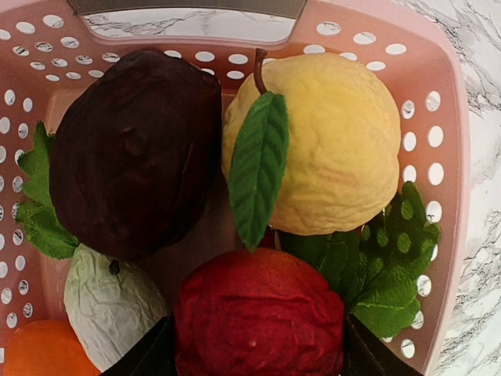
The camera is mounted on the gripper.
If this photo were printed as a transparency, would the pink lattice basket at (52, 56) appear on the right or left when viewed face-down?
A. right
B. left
A.
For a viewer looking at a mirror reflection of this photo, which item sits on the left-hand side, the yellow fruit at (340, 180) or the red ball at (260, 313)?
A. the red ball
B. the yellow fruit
B.
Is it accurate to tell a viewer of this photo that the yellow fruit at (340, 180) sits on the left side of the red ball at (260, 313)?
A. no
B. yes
A.
